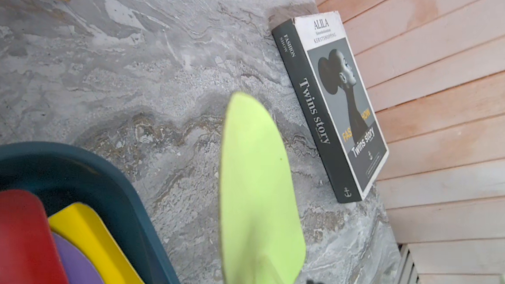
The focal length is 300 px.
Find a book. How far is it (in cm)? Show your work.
Pixel: (311, 40)
Endpoints: (302, 16), (369, 188)
Apparent span = √((369 - 302)² + (188 - 16)²) = 185 px
True span ≈ 26.7 cm
Distance from the camera = focal length × true span / apparent span = 300 × 26.7 / 185 = 43.3 cm
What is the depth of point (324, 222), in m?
0.429
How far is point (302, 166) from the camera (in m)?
0.416
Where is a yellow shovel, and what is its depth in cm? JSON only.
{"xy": [75, 223], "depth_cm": 17.1}
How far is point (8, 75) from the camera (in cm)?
19.0
